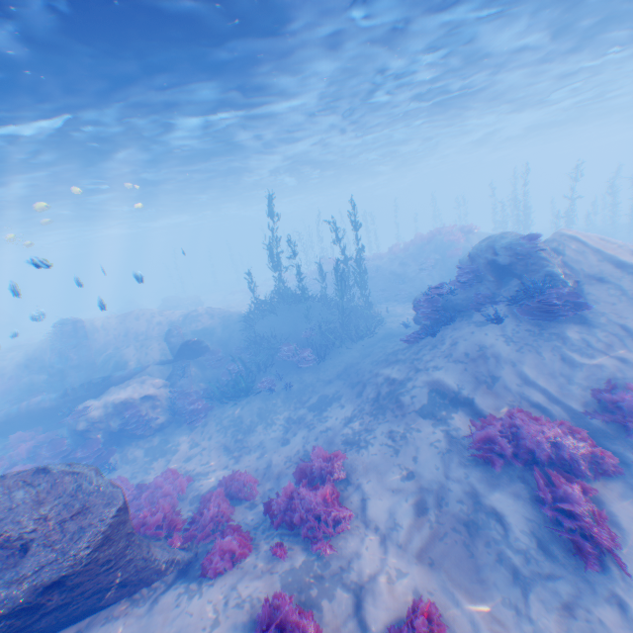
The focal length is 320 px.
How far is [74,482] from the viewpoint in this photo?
20.6ft

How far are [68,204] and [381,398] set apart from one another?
32487mm

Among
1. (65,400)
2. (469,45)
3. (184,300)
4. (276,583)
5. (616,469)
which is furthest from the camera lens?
(184,300)

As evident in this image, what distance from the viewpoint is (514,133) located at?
37.4 meters

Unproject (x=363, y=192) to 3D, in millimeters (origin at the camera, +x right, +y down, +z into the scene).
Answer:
(11077, -29267, 74625)

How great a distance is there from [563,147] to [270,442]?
276ft

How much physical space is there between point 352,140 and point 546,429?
84.4ft

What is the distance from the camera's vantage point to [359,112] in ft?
64.5

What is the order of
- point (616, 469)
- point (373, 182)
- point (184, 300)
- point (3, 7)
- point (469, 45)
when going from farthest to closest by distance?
1. point (373, 182)
2. point (184, 300)
3. point (469, 45)
4. point (3, 7)
5. point (616, 469)

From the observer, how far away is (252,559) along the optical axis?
657cm

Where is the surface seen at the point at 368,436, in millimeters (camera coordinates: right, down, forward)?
(1587, 3672, 9672)

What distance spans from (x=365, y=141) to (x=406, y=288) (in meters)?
13.8

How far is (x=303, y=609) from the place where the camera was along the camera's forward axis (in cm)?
489

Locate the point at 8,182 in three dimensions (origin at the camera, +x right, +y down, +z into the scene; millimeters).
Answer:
(-19043, -8283, 19562)

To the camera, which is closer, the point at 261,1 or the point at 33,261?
the point at 33,261

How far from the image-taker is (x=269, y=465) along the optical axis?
1109cm

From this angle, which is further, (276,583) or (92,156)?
(92,156)

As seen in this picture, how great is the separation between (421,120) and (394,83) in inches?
362

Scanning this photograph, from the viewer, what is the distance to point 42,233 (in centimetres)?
4138

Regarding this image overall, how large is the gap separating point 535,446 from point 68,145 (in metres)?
22.6

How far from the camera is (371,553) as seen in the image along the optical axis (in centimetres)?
647

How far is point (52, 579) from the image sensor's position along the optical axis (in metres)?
5.26

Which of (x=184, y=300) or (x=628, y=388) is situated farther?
(x=184, y=300)
